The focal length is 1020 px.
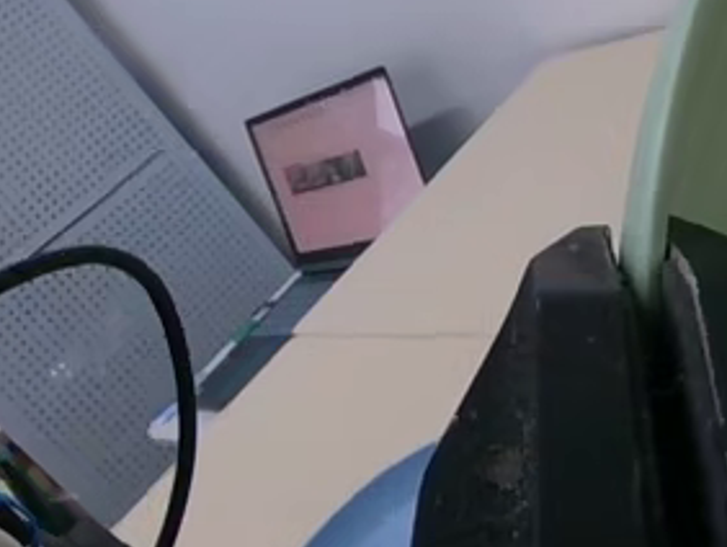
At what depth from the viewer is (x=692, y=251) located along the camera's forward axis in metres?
0.080

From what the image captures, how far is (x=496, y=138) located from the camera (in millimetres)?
842

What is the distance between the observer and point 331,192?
1150 millimetres

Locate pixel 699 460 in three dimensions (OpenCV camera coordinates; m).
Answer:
(0.023, 0.013, 0.068)

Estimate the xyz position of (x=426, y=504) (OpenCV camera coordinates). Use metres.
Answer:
(0.004, 0.015, 0.068)

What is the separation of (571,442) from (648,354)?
18 millimetres

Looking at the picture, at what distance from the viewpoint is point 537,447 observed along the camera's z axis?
2.62 inches

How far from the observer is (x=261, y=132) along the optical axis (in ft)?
3.884

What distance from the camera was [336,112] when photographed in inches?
42.17

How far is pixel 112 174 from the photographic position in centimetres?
133.3

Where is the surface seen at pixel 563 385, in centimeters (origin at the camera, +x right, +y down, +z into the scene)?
(1.4, 0.8, 7.0)

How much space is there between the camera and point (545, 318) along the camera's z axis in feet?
0.244

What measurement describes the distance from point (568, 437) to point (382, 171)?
3.302 feet

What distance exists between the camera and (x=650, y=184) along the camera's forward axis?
0.084 m
